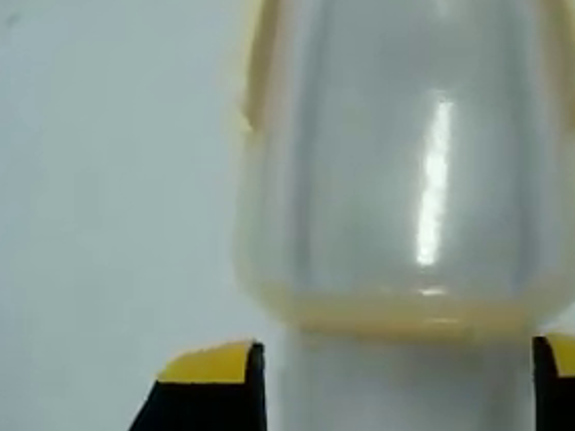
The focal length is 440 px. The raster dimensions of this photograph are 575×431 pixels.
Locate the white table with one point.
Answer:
(40,161)

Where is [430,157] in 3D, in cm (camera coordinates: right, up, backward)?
(6.6, 2.7, -19.5)

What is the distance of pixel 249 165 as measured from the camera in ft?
0.727

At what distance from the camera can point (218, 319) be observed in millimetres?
212

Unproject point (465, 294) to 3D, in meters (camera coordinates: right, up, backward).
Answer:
(0.076, -0.037, -0.180)

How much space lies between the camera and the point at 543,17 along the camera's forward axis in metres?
0.188

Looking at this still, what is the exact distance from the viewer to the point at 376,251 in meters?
0.195

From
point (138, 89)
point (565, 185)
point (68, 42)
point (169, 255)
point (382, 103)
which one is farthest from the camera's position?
point (68, 42)

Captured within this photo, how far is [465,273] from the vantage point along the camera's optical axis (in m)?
0.181

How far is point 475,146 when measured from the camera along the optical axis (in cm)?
18.9

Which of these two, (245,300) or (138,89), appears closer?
(245,300)

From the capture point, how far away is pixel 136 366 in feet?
0.729

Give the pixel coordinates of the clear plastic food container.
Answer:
[415, 109]

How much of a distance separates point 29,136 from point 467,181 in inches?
11.64

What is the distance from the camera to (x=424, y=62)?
20.4 cm

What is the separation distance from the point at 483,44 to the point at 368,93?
0.067m

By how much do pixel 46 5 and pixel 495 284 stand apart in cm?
40.2

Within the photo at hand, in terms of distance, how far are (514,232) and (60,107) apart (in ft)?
0.967

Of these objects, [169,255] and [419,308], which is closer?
[419,308]
